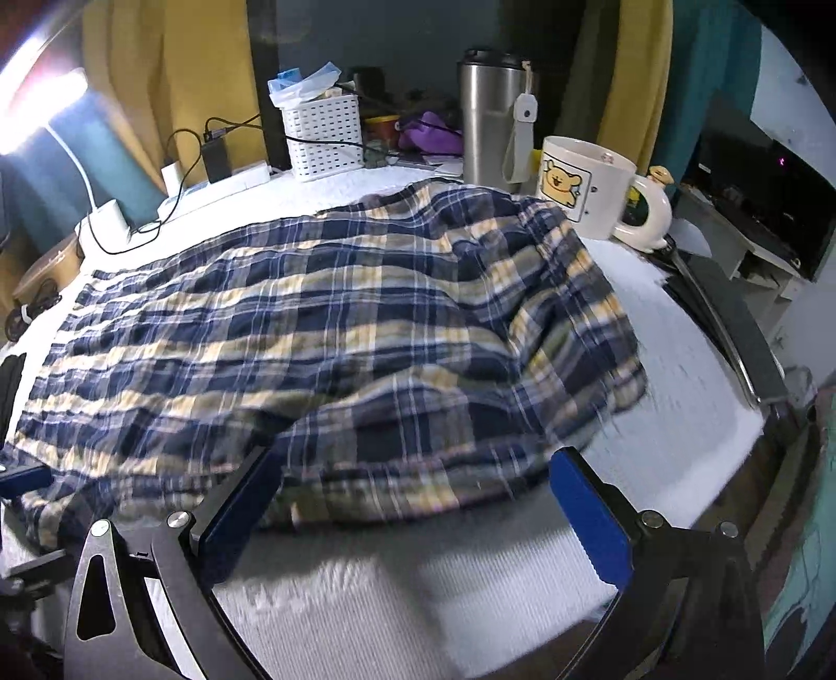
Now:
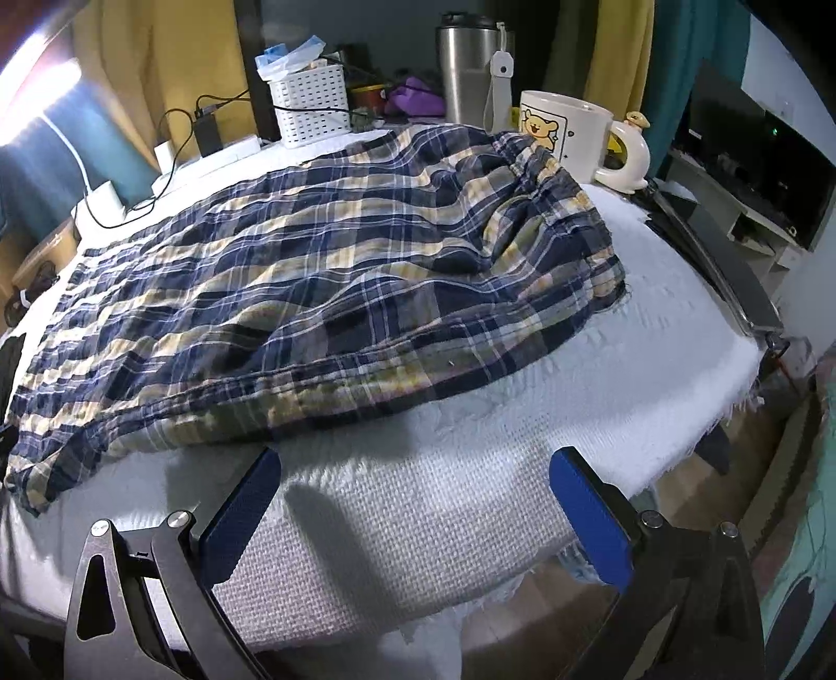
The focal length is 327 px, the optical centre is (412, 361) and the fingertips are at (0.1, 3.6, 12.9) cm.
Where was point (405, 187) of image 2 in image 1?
[426, 253]
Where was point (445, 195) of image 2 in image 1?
[468, 268]
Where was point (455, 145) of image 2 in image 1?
[478, 213]
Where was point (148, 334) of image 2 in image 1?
[160, 390]
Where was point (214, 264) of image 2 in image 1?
[227, 321]
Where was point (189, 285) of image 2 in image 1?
[201, 339]
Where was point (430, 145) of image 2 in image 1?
[451, 210]
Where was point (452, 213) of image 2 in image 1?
[475, 290]
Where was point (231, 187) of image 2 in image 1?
[242, 228]
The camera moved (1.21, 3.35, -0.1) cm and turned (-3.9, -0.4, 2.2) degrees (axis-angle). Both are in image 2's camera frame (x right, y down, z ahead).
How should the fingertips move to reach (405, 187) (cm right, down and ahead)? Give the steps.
In image 1: (426, 253)
Lens distortion: too large to triangulate
Estimated depth ≈ 19.5 cm
Right of the camera ≈ -0.5 cm
Down from the camera ≈ -11.5 cm
Offset = (right, down, depth) − fingertips = (-0.5, -11.5, 19.5) − (0.1, 3.6, 12.9) = (-0.6, -15.1, 6.6) cm
Between the fingers? no
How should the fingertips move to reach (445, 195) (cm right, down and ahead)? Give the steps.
In image 1: (468, 268)
Lens distortion: too large to triangulate
Estimated depth ≈ 18.2 cm
Right of the camera ≈ 2.1 cm
Down from the camera ≈ -10.2 cm
Offset = (right, down, depth) − fingertips = (2.1, -10.2, 18.2) − (0.1, 3.6, 12.9) = (2.0, -13.8, 5.3) cm
Between the fingers? no
